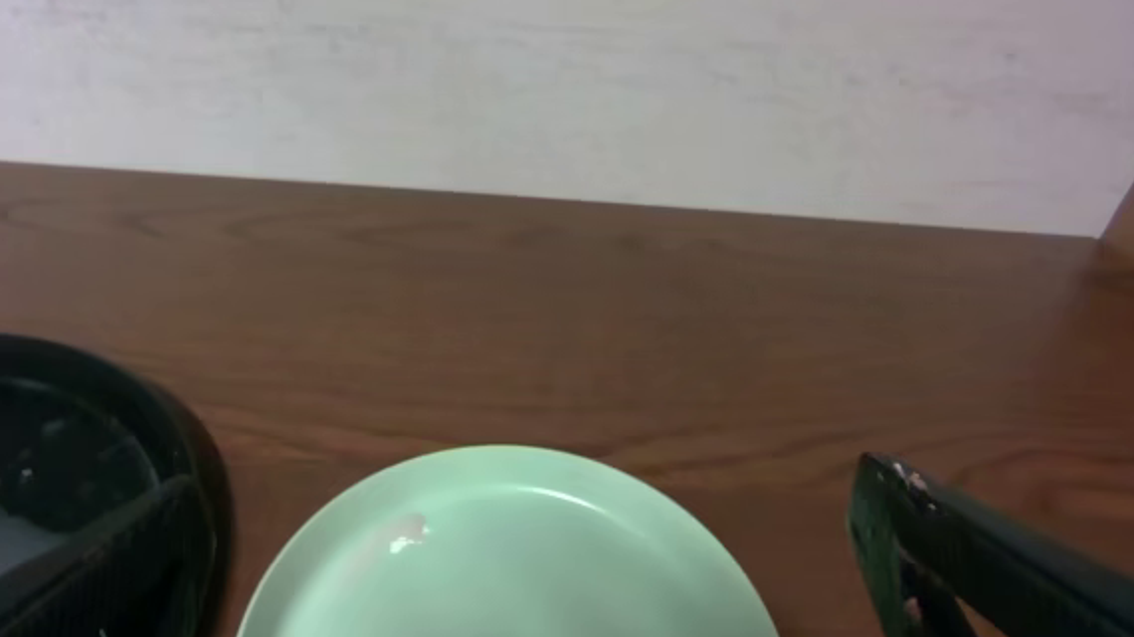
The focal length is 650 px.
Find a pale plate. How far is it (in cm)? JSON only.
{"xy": [498, 544], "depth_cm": 28.0}
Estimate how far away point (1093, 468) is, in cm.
35.4
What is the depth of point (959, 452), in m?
0.358
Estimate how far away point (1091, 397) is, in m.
0.409
